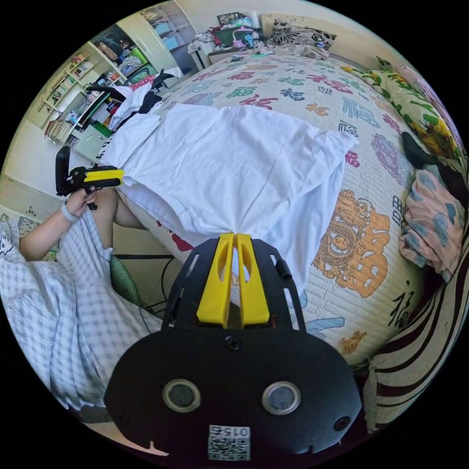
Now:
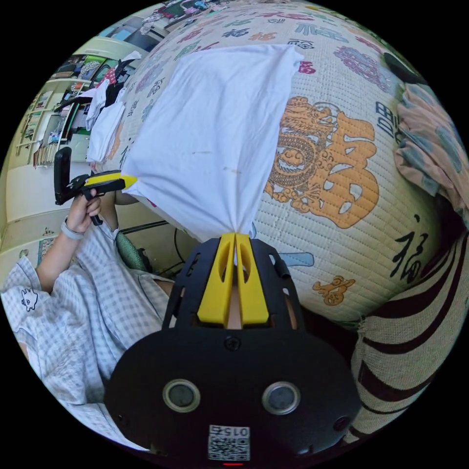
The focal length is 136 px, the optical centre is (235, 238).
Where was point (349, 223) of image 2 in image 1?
[368, 294]
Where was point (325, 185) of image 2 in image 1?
[358, 267]
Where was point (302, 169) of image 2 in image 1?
[345, 253]
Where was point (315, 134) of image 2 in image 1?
[356, 226]
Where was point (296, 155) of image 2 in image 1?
[343, 242]
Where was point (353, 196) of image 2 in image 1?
[372, 274]
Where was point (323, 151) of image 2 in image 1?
[360, 240]
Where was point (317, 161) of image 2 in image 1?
[355, 248]
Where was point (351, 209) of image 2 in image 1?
[370, 283]
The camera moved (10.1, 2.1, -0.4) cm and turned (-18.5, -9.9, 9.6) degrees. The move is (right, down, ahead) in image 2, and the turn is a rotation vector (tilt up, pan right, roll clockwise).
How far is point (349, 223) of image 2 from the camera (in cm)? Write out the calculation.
Same point in image 1: (368, 294)
Lens distortion: too large to triangulate
Depth: about 11.0 cm
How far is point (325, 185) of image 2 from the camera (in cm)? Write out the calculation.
Same point in image 1: (358, 267)
Lens distortion: too large to triangulate
Depth: about 11.3 cm
